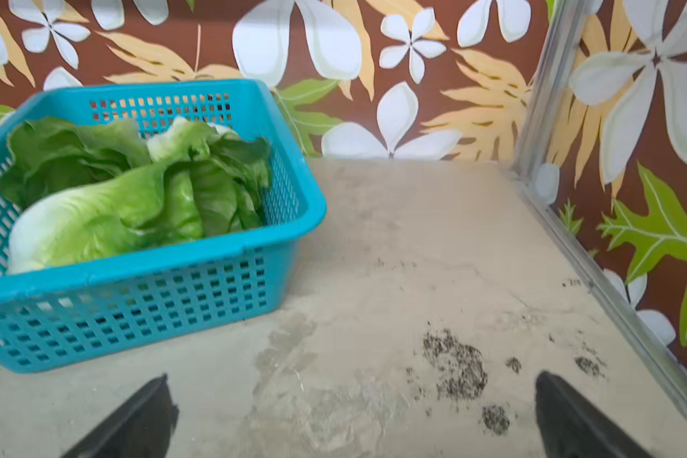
How far left or right should I steer the arm to line up with the blue basket at pixel (58,316)? I need it in cm. A rough figure will do. Number only. Use signs: + is right.

-19

What's the range from the camera to the blue basket at pixel (58,316)? I need it in cm. A rough figure will do. Number only.

23

